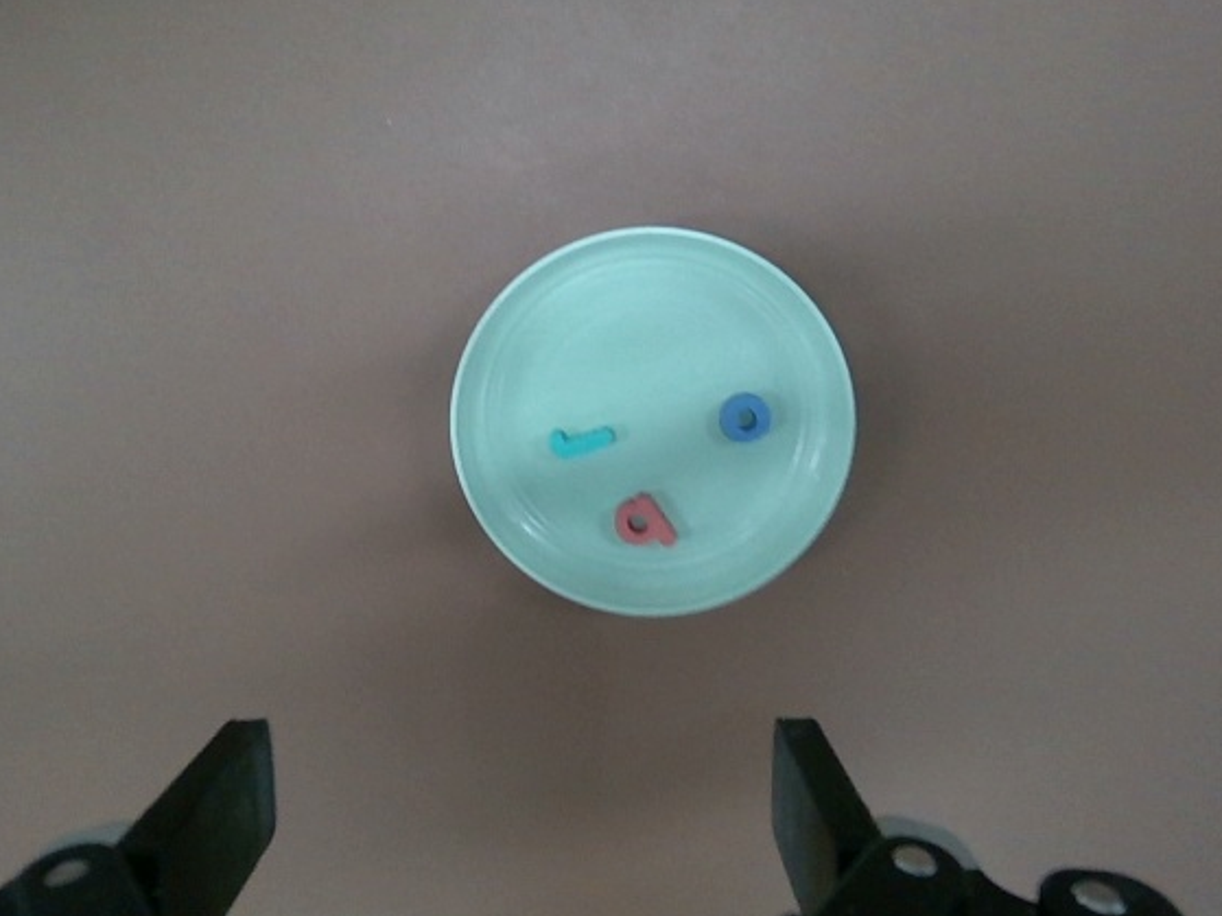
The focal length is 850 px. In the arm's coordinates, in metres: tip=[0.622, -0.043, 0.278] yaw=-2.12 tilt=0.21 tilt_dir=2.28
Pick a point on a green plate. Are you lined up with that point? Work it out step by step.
Green plate: at (600, 372)
Where the gripper would land: (594, 382)
Gap right in the picture ≈ 0.004 m
Gap up in the picture ≈ 0.006 m
Picture right, in the arm's axes = (cos(yaw), sin(yaw)) = (cos(-2.12), sin(-2.12)) = (-0.522, -0.853)
Picture up, in the arm's axes = (-sin(yaw), cos(yaw)) = (0.853, -0.522)
Move = gap right × picture right + gap up × picture up = 0.004 × (-0.522, -0.853) + 0.006 × (0.853, -0.522) = (0.003, -0.007) m
Target = tip + move = (0.622, -0.043) + (0.003, -0.007) = (0.625, -0.050) m
Distance to move = √(0.003² + (-0.007)²) = 0.008 m
Lined up (within 0.02 m)? 0.008 < 0.02, so yes
